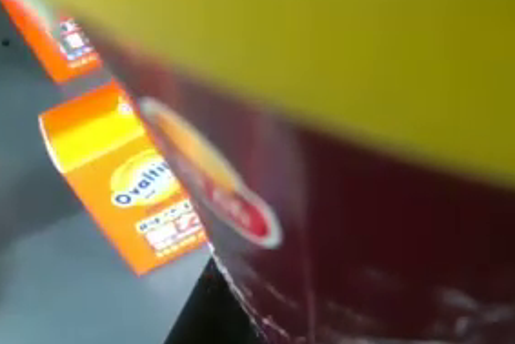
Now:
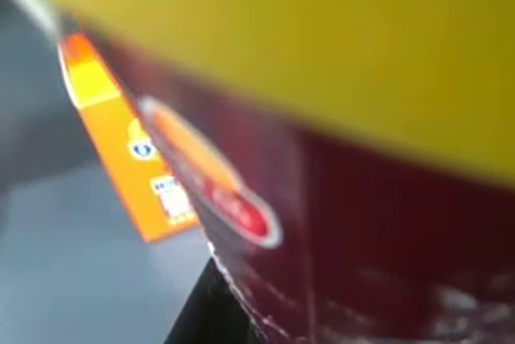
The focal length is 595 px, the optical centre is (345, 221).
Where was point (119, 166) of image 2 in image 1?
[104, 214]
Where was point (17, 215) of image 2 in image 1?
[21, 266]
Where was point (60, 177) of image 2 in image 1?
[55, 226]
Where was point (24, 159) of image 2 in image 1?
[20, 213]
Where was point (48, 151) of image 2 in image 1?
[41, 204]
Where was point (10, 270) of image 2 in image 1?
[20, 316]
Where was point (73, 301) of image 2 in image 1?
[80, 336]
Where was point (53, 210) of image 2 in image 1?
[52, 257]
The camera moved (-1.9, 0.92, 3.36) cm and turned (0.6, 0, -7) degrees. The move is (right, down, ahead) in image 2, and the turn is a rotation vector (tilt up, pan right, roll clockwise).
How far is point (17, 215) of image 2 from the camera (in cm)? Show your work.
Same point in image 1: (21, 266)
Lens distortion: small
Without the rotation = (21, 266) rotated by (-0.6, 0, 7) degrees = (17, 232)
Shift in y = 232 - 215 = 17 px
Pixels from centre = 232 - 221 = 11 px
Depth = (focal length × move down - pixels from centre × move ahead) / shift = (595 × 0.92 - 11 × 3.36) / 17 = (547.4 - 36.96) / 17 = 510.44 / 17 = 30.0 cm
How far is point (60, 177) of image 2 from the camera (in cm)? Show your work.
Same point in image 1: (55, 226)
Lens distortion: small
Without the rotation = (55, 226) rotated by (-0.6, 0, 7) degrees = (56, 197)
Shift in y = 197 - 177 = 20 px
Pixels from centre = 197 - 221 = -24 px
Depth = (focal length × move down - pixels from centre × move ahead) / shift = (595 × 0.92 - (-24) × 3.36) / 20 = (547.4 - (-80.64)) / 20 = 628.04 / 20 = 31.4 cm
